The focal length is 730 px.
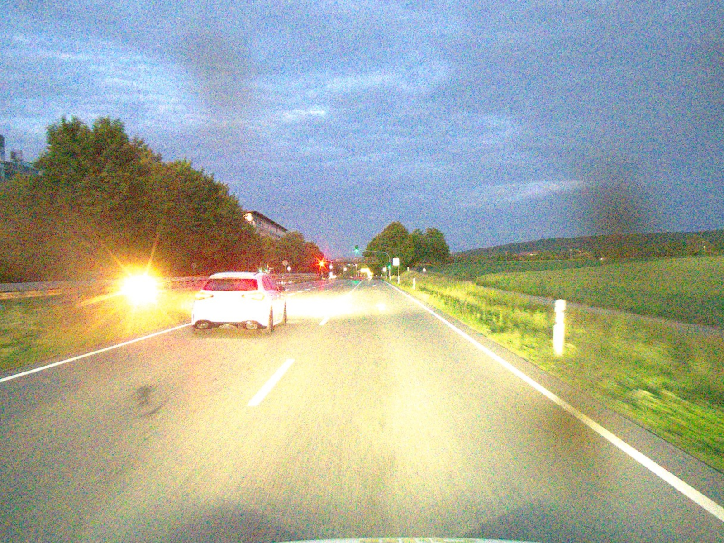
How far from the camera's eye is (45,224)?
56.4m

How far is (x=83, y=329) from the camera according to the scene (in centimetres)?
1505

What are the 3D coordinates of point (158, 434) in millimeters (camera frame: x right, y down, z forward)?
(-1857, 1417, 6734)

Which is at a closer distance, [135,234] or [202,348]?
[202,348]

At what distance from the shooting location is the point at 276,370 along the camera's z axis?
1085cm

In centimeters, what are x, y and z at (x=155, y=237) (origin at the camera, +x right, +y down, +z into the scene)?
(-1994, -314, 7102)

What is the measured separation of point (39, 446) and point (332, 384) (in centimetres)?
404

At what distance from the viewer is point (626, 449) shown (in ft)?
20.6

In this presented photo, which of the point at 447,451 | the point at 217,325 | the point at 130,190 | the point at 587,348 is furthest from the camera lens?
the point at 130,190

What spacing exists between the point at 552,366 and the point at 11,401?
7.90 meters

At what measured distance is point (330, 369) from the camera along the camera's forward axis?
11041 millimetres

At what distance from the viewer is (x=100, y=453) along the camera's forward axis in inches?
237

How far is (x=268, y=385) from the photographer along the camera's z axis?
9519 millimetres

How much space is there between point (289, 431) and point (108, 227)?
1991 inches

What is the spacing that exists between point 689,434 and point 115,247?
60421 mm

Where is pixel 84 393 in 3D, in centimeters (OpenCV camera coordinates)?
(-333, 141, 888)

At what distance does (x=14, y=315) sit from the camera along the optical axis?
51.1 ft

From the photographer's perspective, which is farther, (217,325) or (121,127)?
(121,127)

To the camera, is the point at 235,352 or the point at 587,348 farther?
the point at 587,348

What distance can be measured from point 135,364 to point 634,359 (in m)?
8.94

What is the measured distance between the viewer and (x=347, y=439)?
6676 millimetres

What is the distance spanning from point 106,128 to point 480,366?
161 ft

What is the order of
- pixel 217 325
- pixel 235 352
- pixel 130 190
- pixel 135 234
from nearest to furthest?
pixel 235 352
pixel 217 325
pixel 130 190
pixel 135 234
